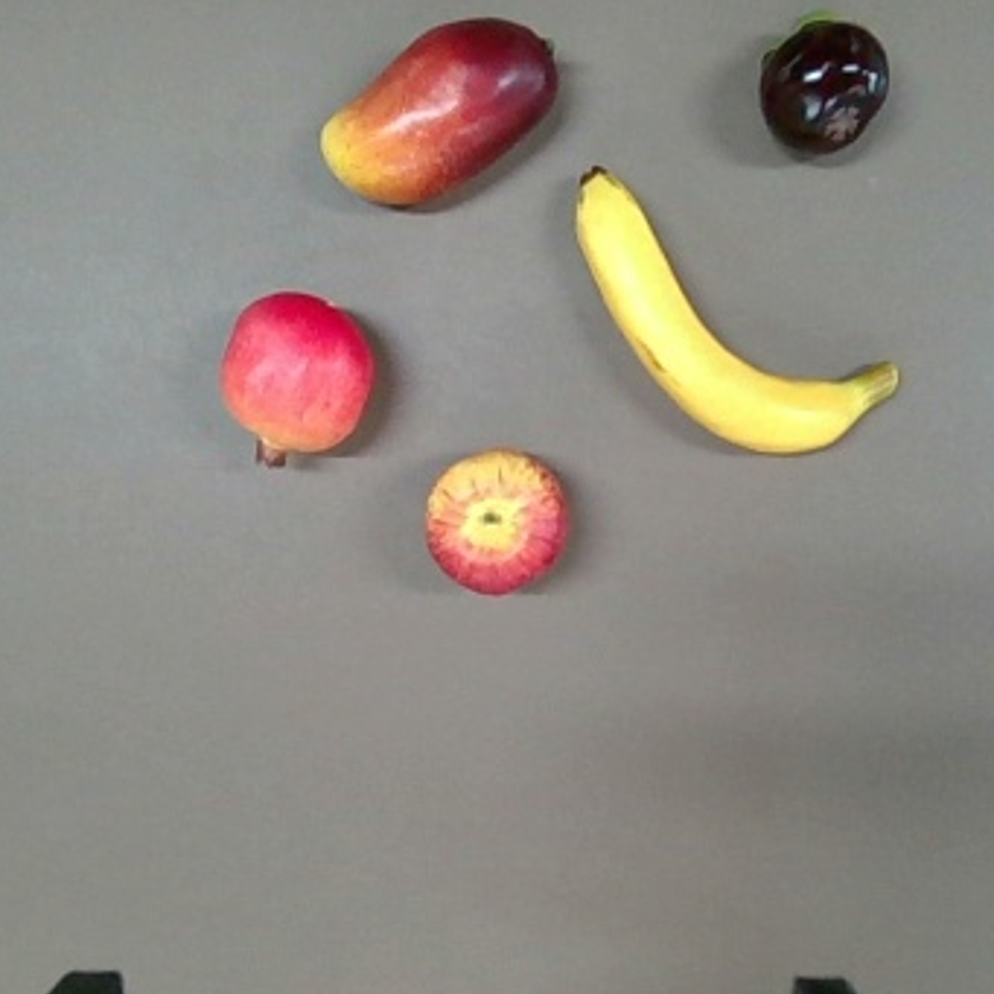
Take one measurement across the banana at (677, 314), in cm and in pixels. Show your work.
Real size ≈ 16.6 cm
Edge pixels: (577, 246), (847, 430)
Size in pixels = √((847 − 577)² + (430 − 246)²) = 327 px
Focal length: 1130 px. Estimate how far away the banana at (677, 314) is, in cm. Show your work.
Distance from the camera = focal length × real size / size in pixels = 1130 × 16.6 / 327 = 57.4 cm
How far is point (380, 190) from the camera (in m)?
0.56
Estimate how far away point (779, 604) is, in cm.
62.0
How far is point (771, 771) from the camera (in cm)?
63.4
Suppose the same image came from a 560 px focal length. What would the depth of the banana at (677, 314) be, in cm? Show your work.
Distance from the camera = focal length × real size / size in pixels = 560 × 16.6 / 327 = 28.4 cm
